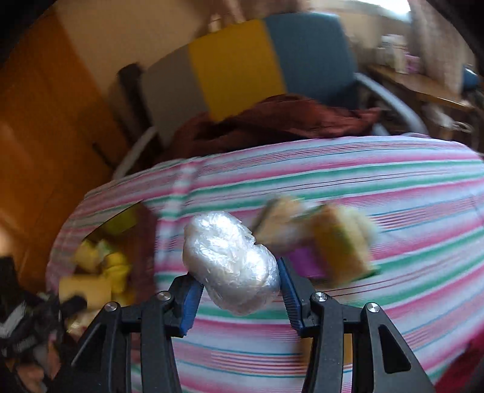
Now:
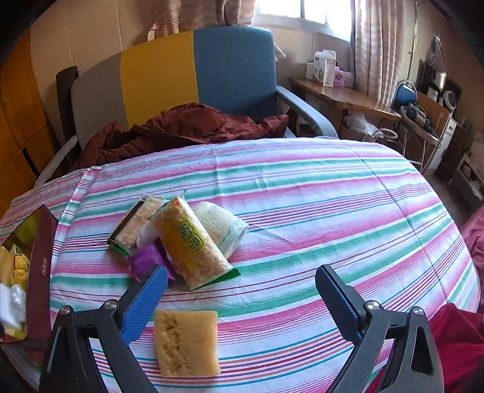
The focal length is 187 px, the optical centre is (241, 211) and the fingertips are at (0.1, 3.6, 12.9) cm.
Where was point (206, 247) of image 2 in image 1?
[355, 250]
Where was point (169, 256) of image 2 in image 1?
[317, 257]
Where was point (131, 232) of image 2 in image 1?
[271, 231]
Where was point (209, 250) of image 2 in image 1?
[356, 252]
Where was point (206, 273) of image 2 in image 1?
[351, 273]
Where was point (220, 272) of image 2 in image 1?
[362, 272]
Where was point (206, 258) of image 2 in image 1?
[353, 260]
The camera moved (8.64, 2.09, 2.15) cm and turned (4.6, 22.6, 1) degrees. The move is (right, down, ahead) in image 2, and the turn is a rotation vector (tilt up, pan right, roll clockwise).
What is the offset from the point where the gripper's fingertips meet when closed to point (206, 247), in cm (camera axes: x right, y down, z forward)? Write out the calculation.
Same point in image 1: (355, 250)
Lens distortion: too large to triangulate
Depth ≈ 18.2 cm
Right of the camera = (x − centre x) × depth / focal length = (206 − 241) × 18.2 / 187 = -3.4 cm
Down from the camera = (y − centre y) × depth / focal length = (247 − 211) × 18.2 / 187 = 3.5 cm
From the fingertips = (right, down, depth) − fingertips = (-3.4, 3.5, 18.2) − (0.1, 3.6, 12.9) = (-3.5, -0.1, 5.3) cm
Between the fingers? no
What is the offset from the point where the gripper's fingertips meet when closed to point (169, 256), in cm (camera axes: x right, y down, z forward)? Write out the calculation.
Same point in image 1: (317, 257)
Lens distortion: too large to triangulate
Depth ≈ 19.3 cm
Right of the camera ≈ -8.0 cm
Down from the camera ≈ 5.0 cm
From the fingertips = (right, down, depth) − fingertips = (-8.0, 5.0, 19.3) − (0.1, 3.6, 12.9) = (-8.1, 1.4, 6.4) cm
Between the fingers? no
